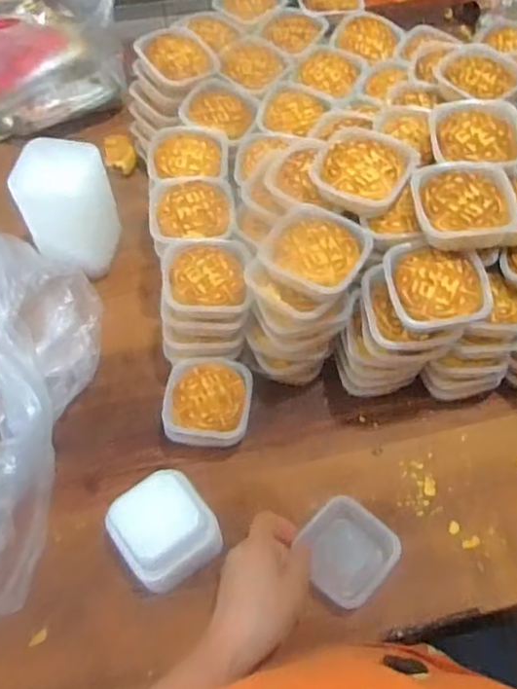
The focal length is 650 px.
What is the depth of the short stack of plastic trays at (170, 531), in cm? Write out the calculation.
Opposite edges: (131, 487), (193, 573)
Physical size ≈ 9.2 cm
Size in pixels = √((193 - 131)² + (573 - 487)²) = 106 px
Depth = focal length × physical size / size in pixels = 650 × 9.2 / 106 = 56.4 cm
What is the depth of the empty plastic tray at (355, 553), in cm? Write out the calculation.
Opposite edges: (309, 520), (382, 584)
Physical size ≈ 8.6 cm
Size in pixels = √((382 - 309)² + (584 - 520)²) = 97 px
Depth = focal length × physical size / size in pixels = 650 × 8.6 / 97 = 57.6 cm
